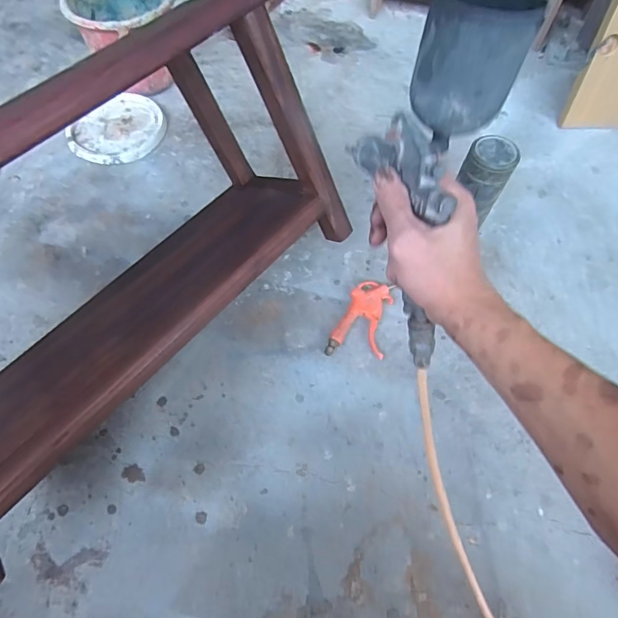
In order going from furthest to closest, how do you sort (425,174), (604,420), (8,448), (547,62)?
(547,62), (8,448), (425,174), (604,420)

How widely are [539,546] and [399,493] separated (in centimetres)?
18.8

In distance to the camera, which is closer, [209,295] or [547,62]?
[209,295]

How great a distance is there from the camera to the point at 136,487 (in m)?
0.582

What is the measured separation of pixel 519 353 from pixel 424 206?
125mm

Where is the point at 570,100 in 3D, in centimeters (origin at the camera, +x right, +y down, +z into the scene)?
(52.0, -41.6, 91.0)

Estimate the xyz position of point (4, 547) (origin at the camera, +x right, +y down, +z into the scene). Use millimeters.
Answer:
(-395, 310, 532)

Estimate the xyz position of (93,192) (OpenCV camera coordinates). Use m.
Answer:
(-0.415, -0.223, 0.823)

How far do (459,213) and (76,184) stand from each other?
2.530ft

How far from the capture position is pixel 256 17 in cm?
47.5

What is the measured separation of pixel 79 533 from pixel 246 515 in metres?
0.221

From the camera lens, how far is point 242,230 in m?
0.622

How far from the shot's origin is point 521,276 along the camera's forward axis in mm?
768

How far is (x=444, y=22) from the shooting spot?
12.13 inches

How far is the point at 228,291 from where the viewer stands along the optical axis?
21.38 inches

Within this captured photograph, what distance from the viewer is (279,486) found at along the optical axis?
1.945 feet

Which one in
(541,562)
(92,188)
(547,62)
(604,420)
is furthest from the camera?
(547,62)

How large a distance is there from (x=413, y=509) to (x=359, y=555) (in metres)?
0.094

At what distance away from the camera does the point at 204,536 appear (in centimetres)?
55.9

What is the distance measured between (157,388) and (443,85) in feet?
1.773

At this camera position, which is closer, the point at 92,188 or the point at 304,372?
the point at 304,372

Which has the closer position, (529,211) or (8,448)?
(8,448)

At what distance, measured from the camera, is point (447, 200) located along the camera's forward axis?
315 millimetres
